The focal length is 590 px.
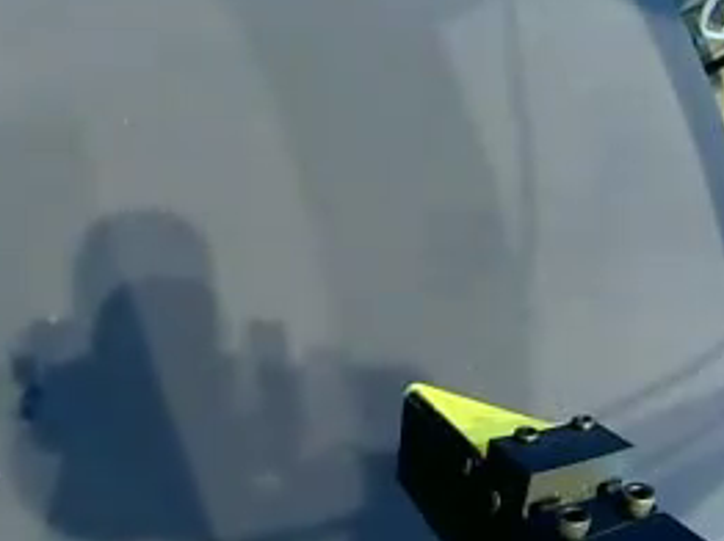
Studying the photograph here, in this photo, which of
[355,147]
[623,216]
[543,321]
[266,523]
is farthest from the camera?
[623,216]

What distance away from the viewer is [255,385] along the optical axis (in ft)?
0.96

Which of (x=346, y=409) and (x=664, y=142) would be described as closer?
(x=346, y=409)

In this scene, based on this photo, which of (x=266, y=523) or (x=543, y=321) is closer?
(x=266, y=523)

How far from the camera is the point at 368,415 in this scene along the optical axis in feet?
1.02

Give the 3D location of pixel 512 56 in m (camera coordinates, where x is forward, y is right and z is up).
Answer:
(0.364, 0.106, 0.135)

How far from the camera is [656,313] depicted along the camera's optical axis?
39.1cm

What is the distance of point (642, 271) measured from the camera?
0.39 m

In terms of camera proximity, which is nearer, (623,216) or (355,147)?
(355,147)

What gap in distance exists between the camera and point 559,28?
38.2 centimetres

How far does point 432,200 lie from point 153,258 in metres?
0.16

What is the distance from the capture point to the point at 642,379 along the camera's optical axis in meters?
0.38

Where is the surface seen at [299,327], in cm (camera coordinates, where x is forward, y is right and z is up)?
(30.2, -3.1, -2.9)

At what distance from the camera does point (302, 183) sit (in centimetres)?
30.8

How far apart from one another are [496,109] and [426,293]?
0.12 metres

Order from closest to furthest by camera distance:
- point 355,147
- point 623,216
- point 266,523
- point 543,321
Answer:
point 266,523, point 355,147, point 543,321, point 623,216

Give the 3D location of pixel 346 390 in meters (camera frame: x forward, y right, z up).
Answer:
(0.309, -0.006, -0.064)

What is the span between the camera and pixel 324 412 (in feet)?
1.00

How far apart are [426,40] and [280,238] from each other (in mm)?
156

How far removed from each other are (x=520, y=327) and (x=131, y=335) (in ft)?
0.73

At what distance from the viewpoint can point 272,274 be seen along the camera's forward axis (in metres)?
0.30

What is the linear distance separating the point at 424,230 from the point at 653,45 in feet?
0.91

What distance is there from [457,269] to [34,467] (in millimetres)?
251
